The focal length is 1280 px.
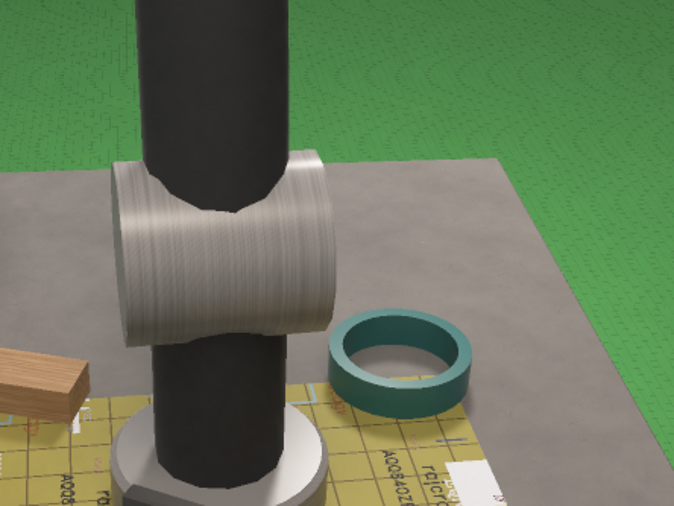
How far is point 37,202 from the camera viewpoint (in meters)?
1.050

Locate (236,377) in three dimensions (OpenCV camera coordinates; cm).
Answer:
(-5.2, 6.5, 66.1)

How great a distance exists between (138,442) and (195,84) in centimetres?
23.5

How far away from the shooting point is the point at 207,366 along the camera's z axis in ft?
2.152

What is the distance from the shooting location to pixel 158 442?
705mm

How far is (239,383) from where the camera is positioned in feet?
2.179

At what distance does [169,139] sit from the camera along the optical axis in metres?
0.609

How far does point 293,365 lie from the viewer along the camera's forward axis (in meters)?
0.864

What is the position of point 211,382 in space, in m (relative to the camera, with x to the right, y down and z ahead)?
(-0.065, 0.067, 0.661)

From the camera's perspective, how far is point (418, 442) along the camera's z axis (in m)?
0.797

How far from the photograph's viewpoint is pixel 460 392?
0.832 m
